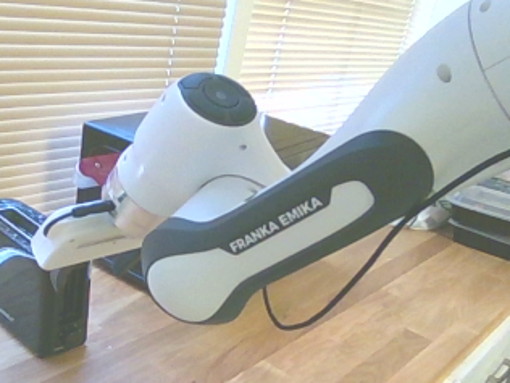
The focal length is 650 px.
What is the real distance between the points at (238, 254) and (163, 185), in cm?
13.2
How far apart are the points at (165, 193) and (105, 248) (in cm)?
13.2
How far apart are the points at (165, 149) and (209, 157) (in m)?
0.038
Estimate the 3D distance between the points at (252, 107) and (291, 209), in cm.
14.4
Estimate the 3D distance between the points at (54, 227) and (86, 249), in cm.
6.0
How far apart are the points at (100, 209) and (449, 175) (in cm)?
33.5
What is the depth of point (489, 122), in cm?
38.7
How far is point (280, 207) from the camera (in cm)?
44.7
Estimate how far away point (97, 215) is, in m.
0.646
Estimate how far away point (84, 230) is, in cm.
63.3
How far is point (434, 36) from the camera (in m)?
0.409
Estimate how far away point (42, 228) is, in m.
0.647
